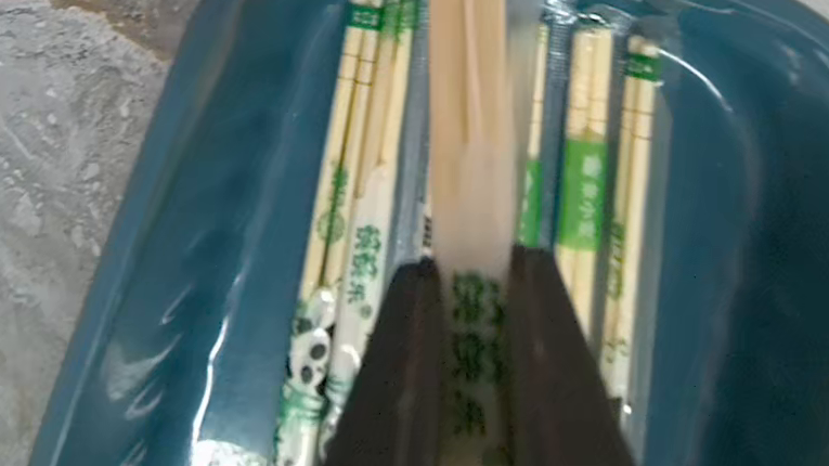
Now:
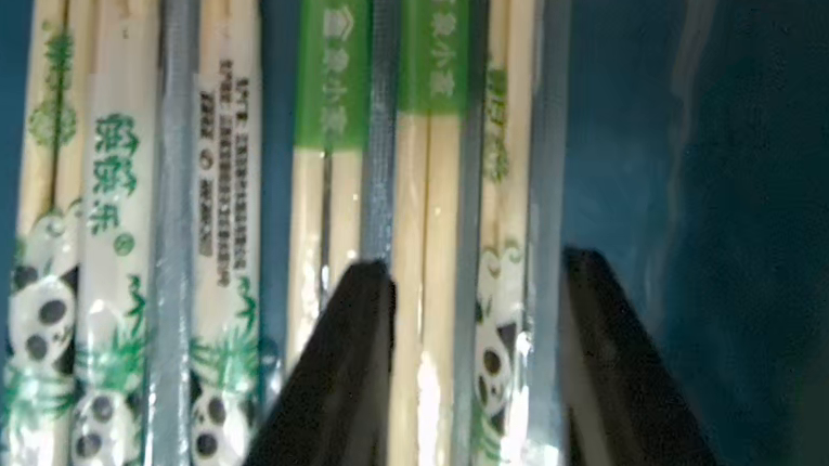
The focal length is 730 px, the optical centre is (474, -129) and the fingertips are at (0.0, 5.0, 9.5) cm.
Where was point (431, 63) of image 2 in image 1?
[580, 215]
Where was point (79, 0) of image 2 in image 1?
[353, 149]
